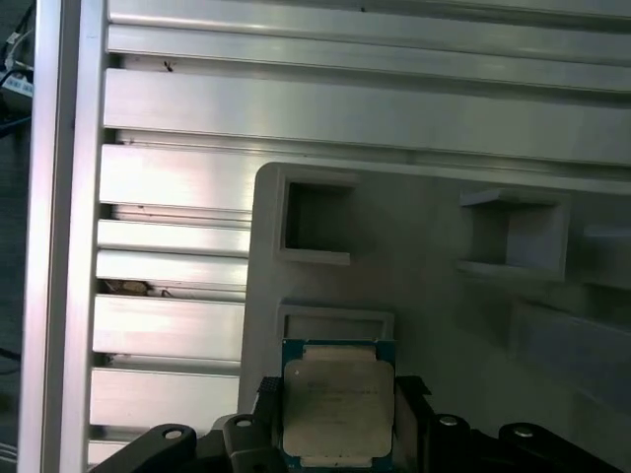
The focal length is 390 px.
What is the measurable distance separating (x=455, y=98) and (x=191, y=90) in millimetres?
140

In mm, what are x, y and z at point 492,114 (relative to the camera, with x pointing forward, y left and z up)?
(209, -96, 69)

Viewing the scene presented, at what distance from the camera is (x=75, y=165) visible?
0.666 ft

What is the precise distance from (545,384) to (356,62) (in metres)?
0.20

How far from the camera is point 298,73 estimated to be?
206 mm

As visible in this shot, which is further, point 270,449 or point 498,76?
point 498,76

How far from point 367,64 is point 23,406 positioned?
257 mm

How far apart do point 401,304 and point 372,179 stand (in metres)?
0.07

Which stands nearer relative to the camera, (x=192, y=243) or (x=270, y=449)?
(x=270, y=449)

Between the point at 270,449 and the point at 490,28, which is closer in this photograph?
the point at 270,449

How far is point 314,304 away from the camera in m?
0.20

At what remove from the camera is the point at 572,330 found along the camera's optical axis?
161mm

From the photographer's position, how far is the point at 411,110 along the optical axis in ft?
0.68

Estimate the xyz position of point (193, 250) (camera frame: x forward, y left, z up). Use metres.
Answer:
(0.207, 0.064, -0.005)

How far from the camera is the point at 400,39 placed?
0.21m

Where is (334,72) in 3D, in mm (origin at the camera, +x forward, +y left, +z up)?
(207, -11, 90)

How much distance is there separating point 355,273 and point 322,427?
0.08m

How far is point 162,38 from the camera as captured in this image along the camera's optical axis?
0.20 m

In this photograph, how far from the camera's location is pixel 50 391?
20.5 cm

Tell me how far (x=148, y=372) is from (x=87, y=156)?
4.70 inches

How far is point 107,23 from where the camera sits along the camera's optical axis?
20.2 centimetres
